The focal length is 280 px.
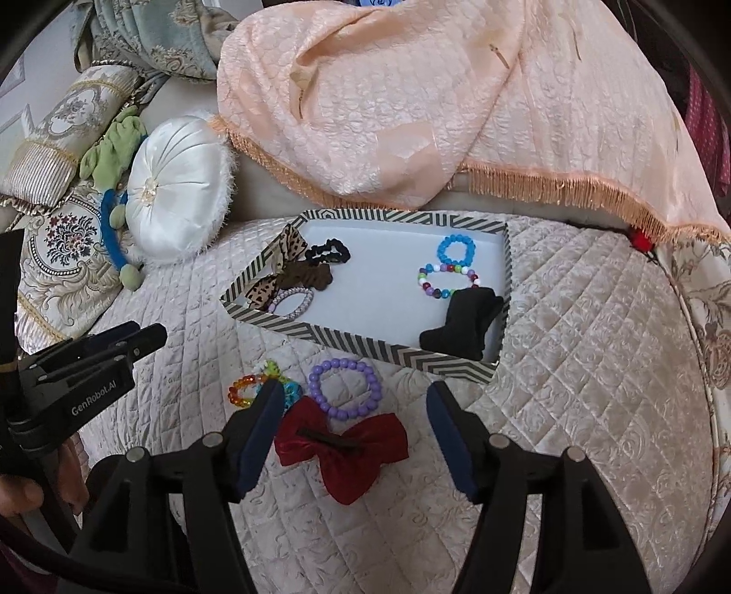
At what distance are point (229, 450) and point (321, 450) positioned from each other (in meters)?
0.14

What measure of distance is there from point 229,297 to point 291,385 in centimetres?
17.1

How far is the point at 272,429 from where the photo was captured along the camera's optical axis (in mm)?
98

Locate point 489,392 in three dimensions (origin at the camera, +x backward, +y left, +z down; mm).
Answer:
(-220, -119, 70)

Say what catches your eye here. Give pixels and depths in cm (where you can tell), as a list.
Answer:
- striped tray [366, 340]: 24.7 cm
- multicolour bracelet [448, 283]
- red velvet bow [347, 450]: 19.4 cm
- black bow [462, 326]: 22.3 cm
- leopard-print bow [279, 269]: 37.9 cm
- purple bead bracelet [345, 388]

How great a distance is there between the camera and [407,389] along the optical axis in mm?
241

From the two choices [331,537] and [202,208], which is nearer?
[331,537]

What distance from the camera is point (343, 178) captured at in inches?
17.20

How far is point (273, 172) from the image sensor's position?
20.59 inches

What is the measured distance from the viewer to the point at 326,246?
41.1 centimetres

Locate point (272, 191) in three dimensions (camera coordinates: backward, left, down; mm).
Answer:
(-586, 187, -279)

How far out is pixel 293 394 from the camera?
24.7 cm

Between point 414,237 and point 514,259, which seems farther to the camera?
point 414,237

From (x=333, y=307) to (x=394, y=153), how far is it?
0.27m

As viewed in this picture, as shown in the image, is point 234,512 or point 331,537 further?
point 234,512

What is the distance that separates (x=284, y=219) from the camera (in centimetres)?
60.0

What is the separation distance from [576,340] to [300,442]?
287mm

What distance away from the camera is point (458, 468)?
0.240ft
